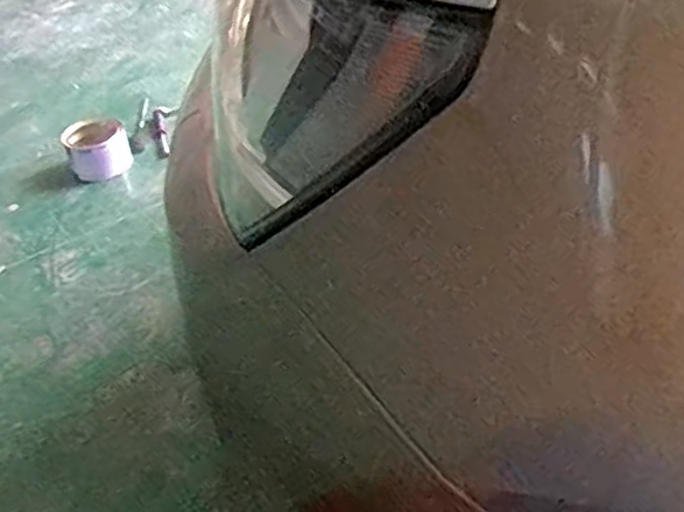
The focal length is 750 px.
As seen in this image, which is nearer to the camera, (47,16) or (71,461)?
(71,461)

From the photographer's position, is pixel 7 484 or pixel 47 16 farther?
pixel 47 16

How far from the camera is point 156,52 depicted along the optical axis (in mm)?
2193

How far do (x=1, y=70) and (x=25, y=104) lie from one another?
0.828 feet

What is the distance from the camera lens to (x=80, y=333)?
125.7 centimetres

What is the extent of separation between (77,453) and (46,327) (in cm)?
25.3

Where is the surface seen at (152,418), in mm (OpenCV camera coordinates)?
(-298, 254, 1150)

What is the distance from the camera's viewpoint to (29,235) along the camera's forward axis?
141.9cm

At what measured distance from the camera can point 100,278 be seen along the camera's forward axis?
1.34 m

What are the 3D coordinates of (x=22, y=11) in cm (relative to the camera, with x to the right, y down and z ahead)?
(-102.9, -78.8, 234.3)

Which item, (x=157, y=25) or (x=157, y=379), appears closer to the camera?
(x=157, y=379)

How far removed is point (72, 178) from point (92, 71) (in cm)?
54.0

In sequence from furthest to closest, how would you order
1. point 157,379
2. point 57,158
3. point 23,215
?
point 57,158 > point 23,215 > point 157,379

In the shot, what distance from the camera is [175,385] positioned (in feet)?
3.87

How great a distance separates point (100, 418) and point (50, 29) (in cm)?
154.6

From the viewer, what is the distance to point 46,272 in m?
1.34

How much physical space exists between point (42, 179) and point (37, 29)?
0.84 m

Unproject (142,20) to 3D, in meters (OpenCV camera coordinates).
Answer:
(-0.613, -0.722, 2.254)

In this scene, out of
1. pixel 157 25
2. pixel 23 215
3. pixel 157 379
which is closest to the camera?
pixel 157 379

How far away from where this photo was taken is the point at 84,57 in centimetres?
211.7

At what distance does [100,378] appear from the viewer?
3.947 ft

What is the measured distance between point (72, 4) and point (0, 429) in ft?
5.49

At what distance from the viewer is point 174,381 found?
1.18 metres
